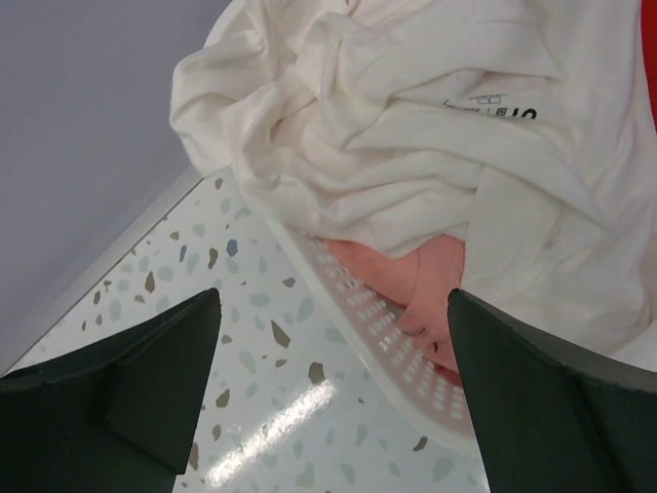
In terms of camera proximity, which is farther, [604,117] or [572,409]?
[604,117]

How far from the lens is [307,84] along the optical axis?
0.906ft

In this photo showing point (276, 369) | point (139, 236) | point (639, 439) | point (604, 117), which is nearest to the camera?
point (639, 439)

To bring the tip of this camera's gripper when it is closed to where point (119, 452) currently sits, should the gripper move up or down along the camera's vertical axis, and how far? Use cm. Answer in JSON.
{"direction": "down", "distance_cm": 2.2}

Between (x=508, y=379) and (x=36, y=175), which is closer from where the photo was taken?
(x=508, y=379)

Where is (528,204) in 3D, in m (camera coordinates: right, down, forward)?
(0.104, -0.026, 0.218)

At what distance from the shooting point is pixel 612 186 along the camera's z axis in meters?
0.212

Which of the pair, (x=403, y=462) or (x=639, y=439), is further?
(x=403, y=462)

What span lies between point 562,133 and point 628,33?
0.053 meters

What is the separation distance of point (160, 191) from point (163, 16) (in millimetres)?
169

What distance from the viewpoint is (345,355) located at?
32.6 cm

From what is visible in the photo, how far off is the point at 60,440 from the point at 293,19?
0.313 m

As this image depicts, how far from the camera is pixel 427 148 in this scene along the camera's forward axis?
0.223 metres

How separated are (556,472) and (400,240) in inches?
6.90

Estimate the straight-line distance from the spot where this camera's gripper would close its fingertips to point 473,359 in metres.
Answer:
0.053

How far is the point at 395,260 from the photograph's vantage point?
26.7 centimetres

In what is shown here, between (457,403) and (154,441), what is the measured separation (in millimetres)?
193

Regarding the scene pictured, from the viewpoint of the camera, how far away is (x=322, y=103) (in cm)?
24.5

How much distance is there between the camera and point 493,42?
20.4 cm

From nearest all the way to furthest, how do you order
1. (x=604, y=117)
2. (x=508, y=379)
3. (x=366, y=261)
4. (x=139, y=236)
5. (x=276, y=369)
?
1. (x=508, y=379)
2. (x=604, y=117)
3. (x=366, y=261)
4. (x=276, y=369)
5. (x=139, y=236)

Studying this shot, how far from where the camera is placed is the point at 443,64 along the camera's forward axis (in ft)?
0.690

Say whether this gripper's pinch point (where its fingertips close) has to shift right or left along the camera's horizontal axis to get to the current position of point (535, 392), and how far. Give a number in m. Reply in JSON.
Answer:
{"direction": "right", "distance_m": 0.044}

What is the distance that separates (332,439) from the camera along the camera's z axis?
1.054 feet

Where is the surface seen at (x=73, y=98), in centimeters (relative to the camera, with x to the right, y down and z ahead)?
(-18.7, -11.0, 28.3)

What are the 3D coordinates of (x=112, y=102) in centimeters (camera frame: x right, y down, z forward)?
(-17.0, -11.4, 30.3)

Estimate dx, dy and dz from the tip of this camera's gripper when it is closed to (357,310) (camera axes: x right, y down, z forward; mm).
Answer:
(14, 18, 103)

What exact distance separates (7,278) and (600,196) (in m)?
0.484
